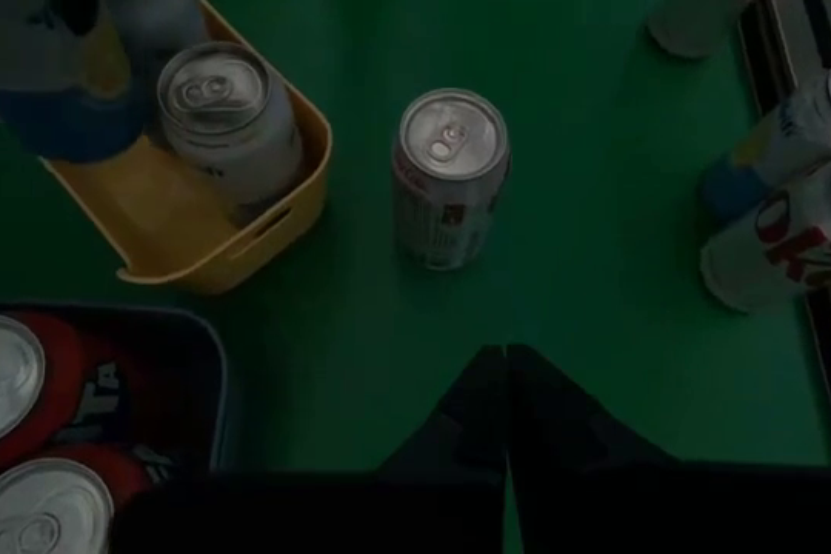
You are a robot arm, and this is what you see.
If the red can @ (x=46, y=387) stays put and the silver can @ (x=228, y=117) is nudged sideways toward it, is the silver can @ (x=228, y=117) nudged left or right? left
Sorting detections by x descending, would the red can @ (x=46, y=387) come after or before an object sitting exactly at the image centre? after
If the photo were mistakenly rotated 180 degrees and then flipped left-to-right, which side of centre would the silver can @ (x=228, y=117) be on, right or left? left
